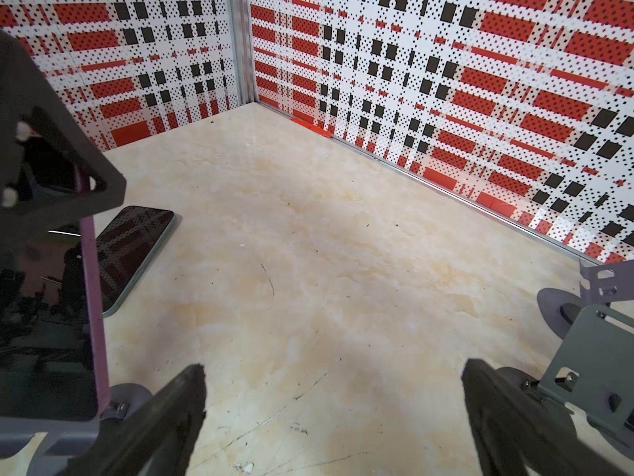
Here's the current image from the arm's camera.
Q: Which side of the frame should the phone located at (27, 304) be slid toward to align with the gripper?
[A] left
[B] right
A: B
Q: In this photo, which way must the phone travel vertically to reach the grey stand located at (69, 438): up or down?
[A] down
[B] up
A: A
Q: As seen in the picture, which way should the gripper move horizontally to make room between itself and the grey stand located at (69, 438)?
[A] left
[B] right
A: B
